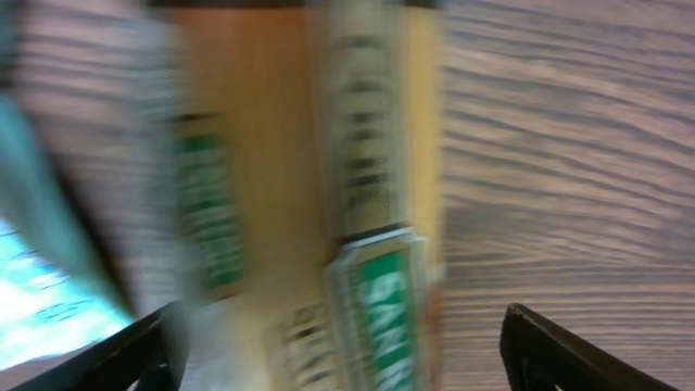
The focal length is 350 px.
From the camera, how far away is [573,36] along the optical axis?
12.1 cm

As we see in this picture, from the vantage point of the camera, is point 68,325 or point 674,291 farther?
point 674,291

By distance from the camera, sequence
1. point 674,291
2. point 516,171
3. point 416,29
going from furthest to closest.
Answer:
point 674,291, point 516,171, point 416,29

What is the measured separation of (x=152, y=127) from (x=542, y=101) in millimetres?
133

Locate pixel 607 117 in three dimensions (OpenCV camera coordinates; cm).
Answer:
(10.0, -2.9, 13.2)

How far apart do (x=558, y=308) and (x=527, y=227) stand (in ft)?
0.15

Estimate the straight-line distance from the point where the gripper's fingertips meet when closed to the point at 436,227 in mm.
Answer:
56

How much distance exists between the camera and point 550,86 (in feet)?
0.41

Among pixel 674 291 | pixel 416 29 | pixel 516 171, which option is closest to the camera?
pixel 416 29

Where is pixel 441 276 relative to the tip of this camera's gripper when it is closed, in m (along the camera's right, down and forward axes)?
(0.039, -0.002, 0.046)

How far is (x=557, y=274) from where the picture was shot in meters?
0.15

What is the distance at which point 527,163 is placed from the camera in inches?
5.22

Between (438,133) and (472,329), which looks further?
(472,329)

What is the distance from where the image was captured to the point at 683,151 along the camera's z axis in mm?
142

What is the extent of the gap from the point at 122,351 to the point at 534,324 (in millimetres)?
87

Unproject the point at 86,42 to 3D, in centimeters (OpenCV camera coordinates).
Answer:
(-7.4, -4.3, 10.0)

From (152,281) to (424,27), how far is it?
12.6cm

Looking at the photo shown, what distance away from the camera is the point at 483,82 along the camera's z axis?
0.396 ft

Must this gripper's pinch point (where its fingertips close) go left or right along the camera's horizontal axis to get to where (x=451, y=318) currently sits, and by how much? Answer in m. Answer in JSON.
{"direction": "right", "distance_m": 0.045}

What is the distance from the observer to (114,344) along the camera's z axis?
2.69 inches

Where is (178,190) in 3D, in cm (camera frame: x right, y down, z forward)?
(-5.4, -0.1, 11.5)

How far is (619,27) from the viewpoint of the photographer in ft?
0.40

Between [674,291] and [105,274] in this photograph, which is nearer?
[105,274]

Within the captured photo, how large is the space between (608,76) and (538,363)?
0.357 ft

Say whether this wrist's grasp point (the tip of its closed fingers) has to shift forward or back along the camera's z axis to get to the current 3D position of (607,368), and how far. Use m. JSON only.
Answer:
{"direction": "back", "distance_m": 0.034}

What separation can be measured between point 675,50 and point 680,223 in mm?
74

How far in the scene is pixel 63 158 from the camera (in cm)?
10.8
